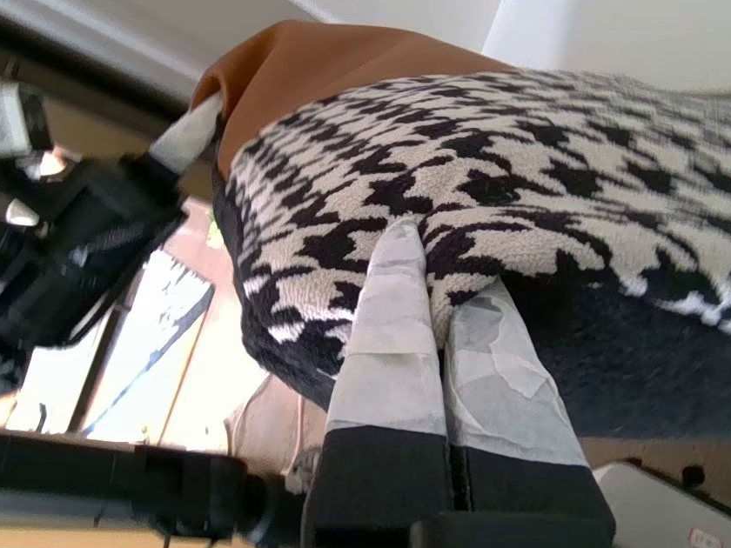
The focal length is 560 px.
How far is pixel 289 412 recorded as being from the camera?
6.459 ft

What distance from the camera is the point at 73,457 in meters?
0.54

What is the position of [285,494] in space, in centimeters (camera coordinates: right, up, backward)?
(-8.9, -24.7, -63.0)

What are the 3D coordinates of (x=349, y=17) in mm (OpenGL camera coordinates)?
(-16, 267, -581)

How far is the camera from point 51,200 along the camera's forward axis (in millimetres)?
381

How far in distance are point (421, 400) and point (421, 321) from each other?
1.9 cm

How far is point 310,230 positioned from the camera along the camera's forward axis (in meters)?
0.16

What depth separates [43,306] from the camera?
39.0 centimetres

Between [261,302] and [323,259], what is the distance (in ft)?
0.07

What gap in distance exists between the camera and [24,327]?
39.3 cm

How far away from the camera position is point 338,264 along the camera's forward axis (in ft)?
0.49

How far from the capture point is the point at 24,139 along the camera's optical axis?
0.36m

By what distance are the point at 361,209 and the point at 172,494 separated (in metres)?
0.53

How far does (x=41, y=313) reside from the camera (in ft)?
1.28

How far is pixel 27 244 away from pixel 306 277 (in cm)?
31.8

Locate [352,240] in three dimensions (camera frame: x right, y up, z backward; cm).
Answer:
(-0.3, 0.9, -15.2)

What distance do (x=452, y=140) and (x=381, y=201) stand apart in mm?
33
